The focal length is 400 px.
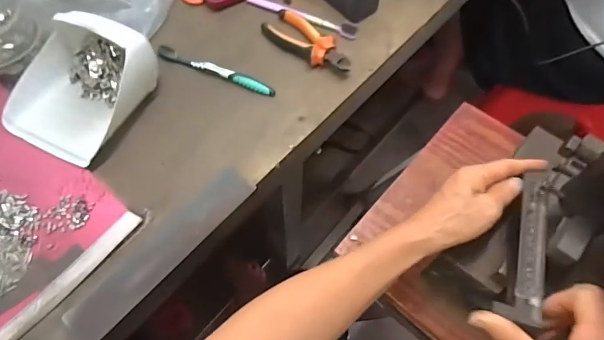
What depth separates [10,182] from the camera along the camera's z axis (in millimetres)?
473

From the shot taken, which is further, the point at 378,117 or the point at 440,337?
the point at 378,117

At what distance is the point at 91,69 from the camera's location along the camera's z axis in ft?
1.748

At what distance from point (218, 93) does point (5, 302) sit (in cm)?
34.5

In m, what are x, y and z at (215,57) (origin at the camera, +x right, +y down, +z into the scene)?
(-0.126, -0.162, 0.581)

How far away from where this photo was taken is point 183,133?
520mm

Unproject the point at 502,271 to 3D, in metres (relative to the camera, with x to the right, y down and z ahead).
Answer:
(0.189, 0.096, 0.387)

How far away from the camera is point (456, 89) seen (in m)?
1.188

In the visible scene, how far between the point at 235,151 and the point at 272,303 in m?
0.243

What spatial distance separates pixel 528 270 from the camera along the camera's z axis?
0.357m

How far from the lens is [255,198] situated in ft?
1.657

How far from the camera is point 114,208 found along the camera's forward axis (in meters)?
0.456

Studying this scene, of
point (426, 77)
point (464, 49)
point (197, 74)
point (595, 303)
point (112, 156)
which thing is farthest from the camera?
point (426, 77)

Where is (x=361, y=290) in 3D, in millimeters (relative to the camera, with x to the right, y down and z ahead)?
(51, 105, 351)

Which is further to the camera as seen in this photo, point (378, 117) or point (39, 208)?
point (378, 117)

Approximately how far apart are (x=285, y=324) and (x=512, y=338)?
0.600ft

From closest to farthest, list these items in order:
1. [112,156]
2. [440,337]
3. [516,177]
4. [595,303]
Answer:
[595,303] < [516,177] < [440,337] < [112,156]

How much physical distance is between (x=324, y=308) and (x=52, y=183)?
357 mm

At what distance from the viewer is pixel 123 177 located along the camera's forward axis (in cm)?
48.4

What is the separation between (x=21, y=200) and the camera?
17.97 inches

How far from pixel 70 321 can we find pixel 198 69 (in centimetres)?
35.3

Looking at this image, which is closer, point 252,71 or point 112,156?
point 112,156

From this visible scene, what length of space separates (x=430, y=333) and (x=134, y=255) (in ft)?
1.134
